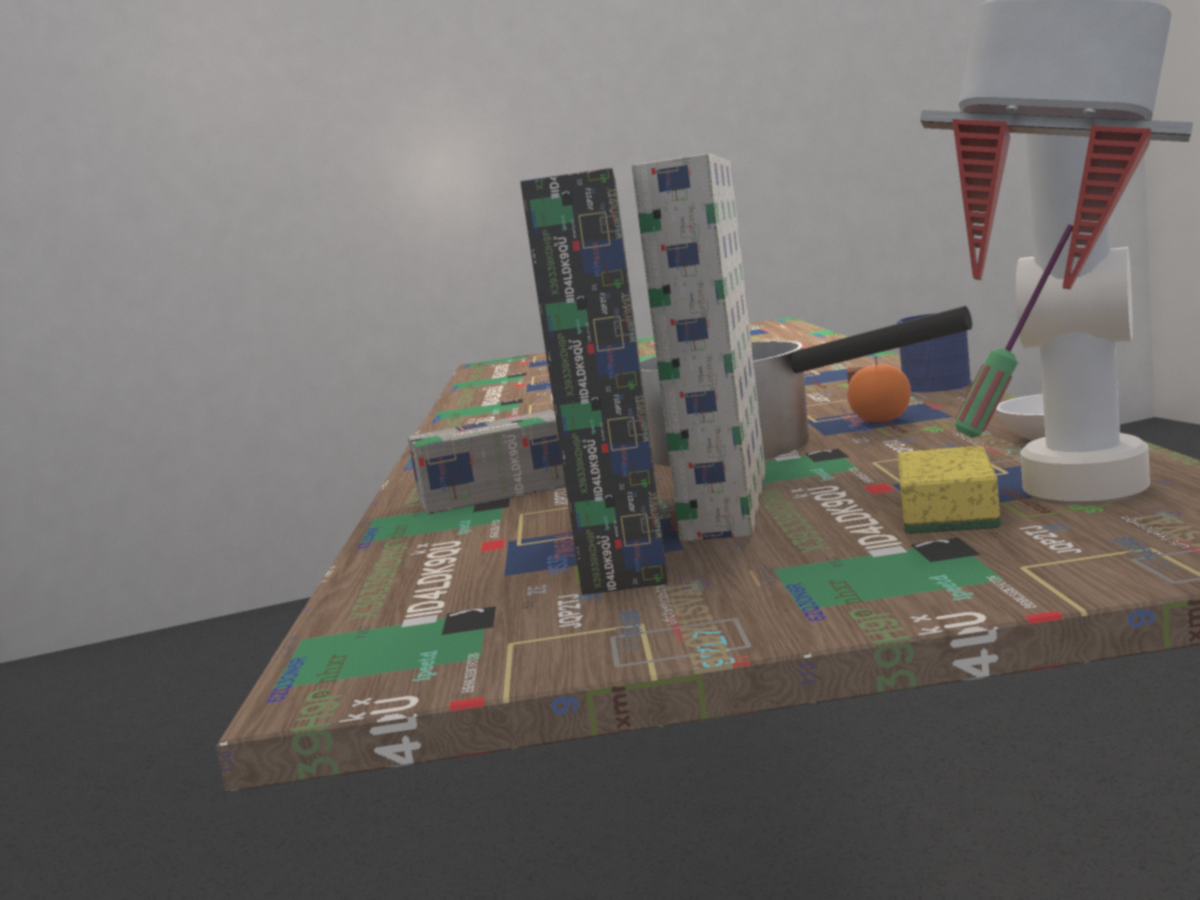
Guess how far the box at <487, 461> is from the lens.
Answer: 3.4 ft.
Given the spot at pixel <243, 296> and the spot at pixel <949, 816>, return the one closer to the camera.
Answer: The spot at pixel <949, 816> is nearer the lens.
I need the depth offset of the mug at <936, 362> relative to the sponge at <948, 490>, please.
Answer: My estimate is 1.7 ft.
How far from the sponge at <948, 490> is the mug at <936, 362>?
Answer: Roughly 1.8 ft.
Say how much deeper the spot at pixel <843, 273> sits than the spot at pixel <1170, 131>.
Answer: Roughly 12.6 ft farther from the camera.
Is distance camera to the spot at pixel <771, 49> smaller than 7 ft? Answer yes or no.
Answer: no
Estimate the distance from the camera to the spot at pixel <98, 308>.
Answer: Roughly 12.0 ft.
